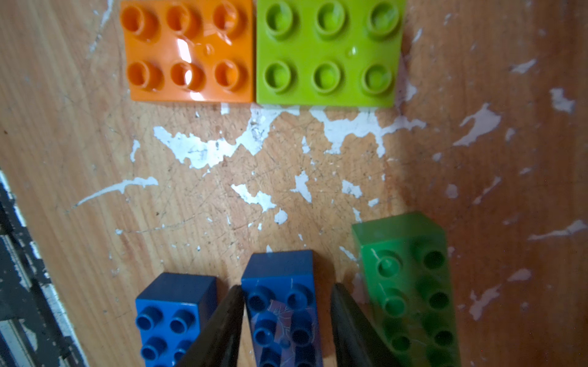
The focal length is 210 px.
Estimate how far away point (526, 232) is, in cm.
9.2
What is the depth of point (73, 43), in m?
0.097
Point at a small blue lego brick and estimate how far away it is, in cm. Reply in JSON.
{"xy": [278, 276], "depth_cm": 8.6}
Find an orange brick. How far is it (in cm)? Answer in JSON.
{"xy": [188, 41], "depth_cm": 7.3}
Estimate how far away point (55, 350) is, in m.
0.138
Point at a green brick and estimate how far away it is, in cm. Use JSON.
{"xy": [401, 242], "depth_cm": 7.9}
